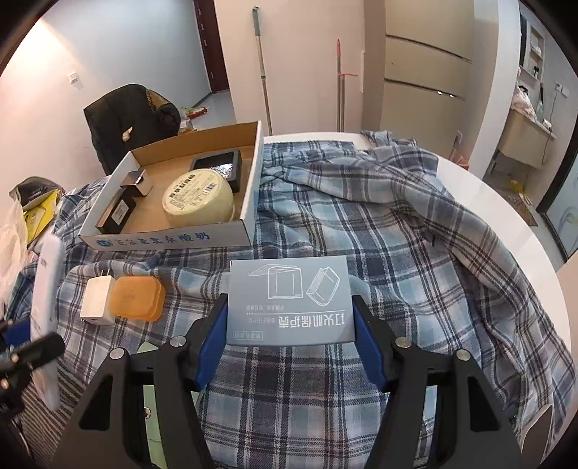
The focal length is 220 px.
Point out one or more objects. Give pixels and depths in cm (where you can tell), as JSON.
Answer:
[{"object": "black tray", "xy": [220, 162], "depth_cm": 26.7}, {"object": "round cream tin", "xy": [198, 200], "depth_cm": 18.5}, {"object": "remote", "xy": [47, 288]}, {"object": "cardboard box", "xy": [252, 188], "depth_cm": 20.6}, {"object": "blue plaid shirt", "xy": [361, 224], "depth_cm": 22.0}, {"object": "round white table", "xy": [506, 216]}]

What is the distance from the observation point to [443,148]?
1035 millimetres

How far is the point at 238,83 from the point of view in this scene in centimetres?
124.8

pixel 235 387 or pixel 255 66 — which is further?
pixel 255 66

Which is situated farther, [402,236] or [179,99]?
[179,99]

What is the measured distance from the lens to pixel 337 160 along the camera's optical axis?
0.855ft

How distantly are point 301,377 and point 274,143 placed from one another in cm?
32.8

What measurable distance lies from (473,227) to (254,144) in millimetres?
296

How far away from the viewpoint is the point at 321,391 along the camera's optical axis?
12.6 centimetres

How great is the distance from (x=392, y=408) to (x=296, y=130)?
1.733 metres

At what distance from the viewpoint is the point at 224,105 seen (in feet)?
8.953

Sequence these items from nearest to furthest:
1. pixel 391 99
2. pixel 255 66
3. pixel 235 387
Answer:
pixel 235 387, pixel 391 99, pixel 255 66

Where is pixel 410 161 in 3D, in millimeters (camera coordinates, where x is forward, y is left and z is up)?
(240, -156, 102)

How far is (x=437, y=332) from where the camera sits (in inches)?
5.16

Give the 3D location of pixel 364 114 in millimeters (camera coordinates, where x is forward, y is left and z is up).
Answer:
(1279, -524, 863)

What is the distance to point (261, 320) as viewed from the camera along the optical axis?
10.3 centimetres

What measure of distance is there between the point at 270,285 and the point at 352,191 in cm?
16.9

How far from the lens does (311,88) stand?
1.258 metres
